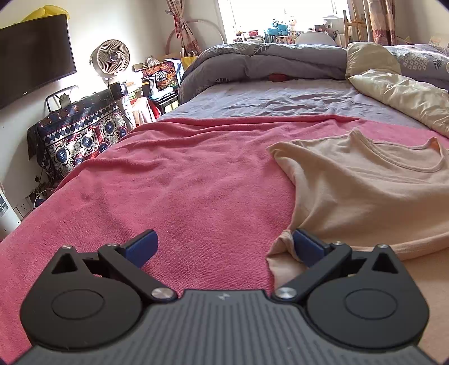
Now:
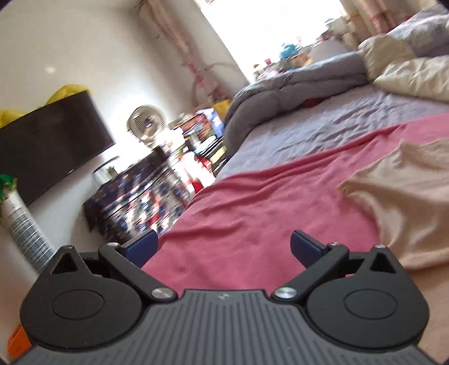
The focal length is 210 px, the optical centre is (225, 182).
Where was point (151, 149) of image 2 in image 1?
[107, 84]
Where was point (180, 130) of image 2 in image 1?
[142, 73]
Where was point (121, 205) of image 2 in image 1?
[64, 136]
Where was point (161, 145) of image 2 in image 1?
[120, 82]
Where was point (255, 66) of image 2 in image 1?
[240, 34]
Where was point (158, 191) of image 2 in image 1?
[103, 129]
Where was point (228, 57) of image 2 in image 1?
[216, 16]
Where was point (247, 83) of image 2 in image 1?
[222, 44]
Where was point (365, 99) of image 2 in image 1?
[334, 90]
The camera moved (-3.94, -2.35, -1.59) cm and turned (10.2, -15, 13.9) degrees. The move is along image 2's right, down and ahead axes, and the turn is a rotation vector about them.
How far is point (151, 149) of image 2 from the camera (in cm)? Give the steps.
Same point in image 1: (107, 84)
Lens distortion: too large to triangulate
Depth by eye ≈ 143.9 cm
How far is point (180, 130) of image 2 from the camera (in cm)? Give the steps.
Same point in image 1: (142, 73)
Lens distortion: too large to triangulate
Depth by eye ≈ 183.7 cm
